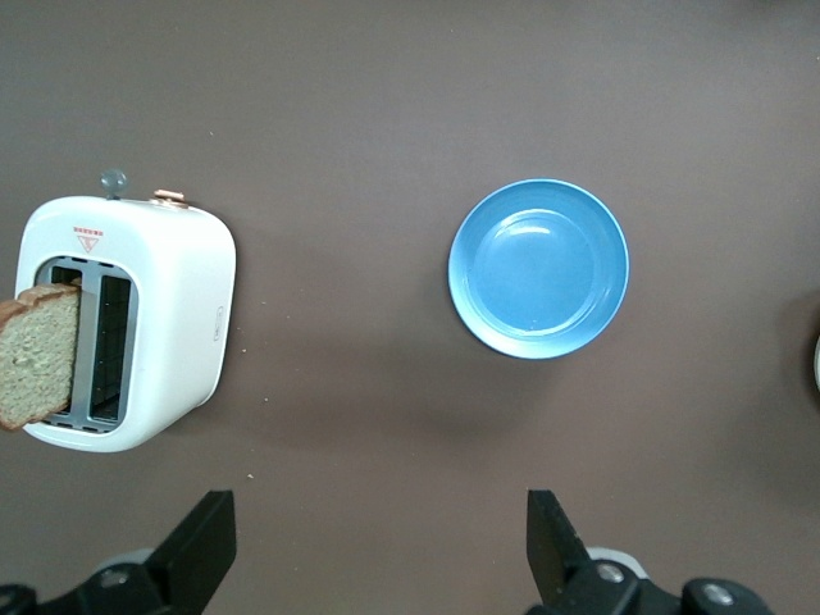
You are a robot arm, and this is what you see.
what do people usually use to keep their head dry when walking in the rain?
an umbrella or a hood

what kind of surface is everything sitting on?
a plain brownish-grey surface

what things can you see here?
there's a white toaster with a slice of bread, a blue plate, two black gripper fingers, and a bit of something white at the right edge.

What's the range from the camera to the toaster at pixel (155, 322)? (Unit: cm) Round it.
42 cm

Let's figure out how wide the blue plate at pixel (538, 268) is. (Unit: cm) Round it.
20 cm

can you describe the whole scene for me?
a white toaster sits on the left with a slice of bread sticking out of one of its slots, and an empty blue plate is to the right of it. a few crumbs are scattered on the plain brownish-grey surface. two black gripper fingers reach in from the bottom, and a sliver of something white shows at the right edge.

